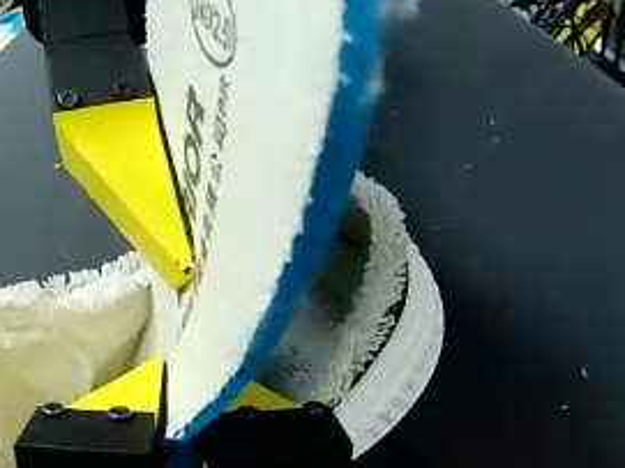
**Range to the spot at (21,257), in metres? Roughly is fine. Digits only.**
0.26

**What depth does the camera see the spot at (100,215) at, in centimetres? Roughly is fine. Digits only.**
25

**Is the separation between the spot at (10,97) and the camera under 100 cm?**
yep

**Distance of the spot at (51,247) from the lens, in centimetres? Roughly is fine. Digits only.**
25

